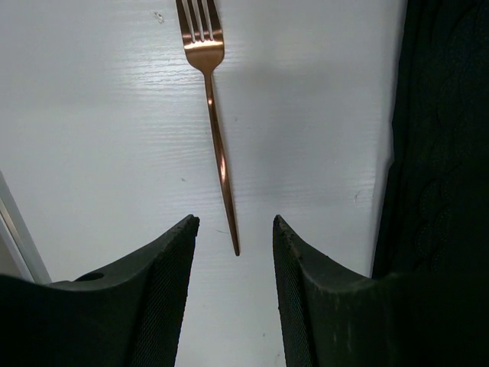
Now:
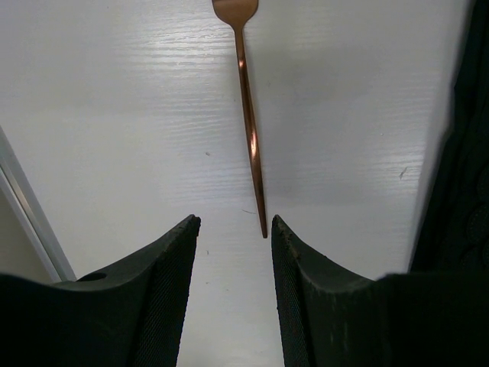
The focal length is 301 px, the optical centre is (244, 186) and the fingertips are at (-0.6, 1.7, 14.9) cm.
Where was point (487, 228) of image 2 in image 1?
[433, 243]
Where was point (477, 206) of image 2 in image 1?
[421, 224]
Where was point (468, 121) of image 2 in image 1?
[405, 152]
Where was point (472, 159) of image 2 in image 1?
[412, 183]
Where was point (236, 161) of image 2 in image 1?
[209, 186]
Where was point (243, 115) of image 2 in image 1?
[213, 146]
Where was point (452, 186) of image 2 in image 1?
[399, 206]
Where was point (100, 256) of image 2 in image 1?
[81, 265]
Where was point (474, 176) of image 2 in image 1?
[416, 198]
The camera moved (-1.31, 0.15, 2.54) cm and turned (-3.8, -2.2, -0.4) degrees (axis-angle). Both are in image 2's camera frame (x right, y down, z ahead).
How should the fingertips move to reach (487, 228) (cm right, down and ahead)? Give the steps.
Match in image 1: (433, 243)
Lens distortion: small
Without the rotation = (433, 243) rotated by (3.8, 2.2, 0.4) degrees = (447, 225)
Parallax in x = 447 - 487 = -40 px
Pixels from centre = 447 - 244 = 203 px
Depth = (focal length * move right - pixels from centre * move ahead) / parallax = (301 * (-1.31) - 203 * 2.54) / (-40) = (-394.31 - 515.62) / (-40) = -909.93 / (-40) = 22.7 cm
Right of the camera ~ 18.6 cm
Down from the camera ~ 3.2 cm
Offset = (right, down, depth) - fingertips = (18.6, 3.2, 22.7) - (-0.6, 1.7, 14.9) = (19.2, 1.5, 7.8) cm
Between the fingers? no
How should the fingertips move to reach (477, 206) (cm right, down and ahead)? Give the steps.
Match in image 1: (421, 224)
Lens distortion: small
Without the rotation = (421, 224) rotated by (3.8, 2.2, 0.4) degrees = (436, 206)
Parallax in x = 436 - 477 = -41 px
Pixels from centre = 436 - 244 = 192 px
Depth = (focal length * move right - pixels from centre * move ahead) / parallax = (301 * (-1.31) - 192 * 2.54) / (-41) = (-394.31 - 487.68) / (-41) = -881.99 / (-41) = 21.5 cm
Right of the camera ~ 16.9 cm
Down from the camera ~ 1.5 cm
Offset = (right, down, depth) - fingertips = (16.9, 1.5, 21.5) - (-0.6, 1.7, 14.9) = (17.5, -0.2, 6.6) cm
Between the fingers? no
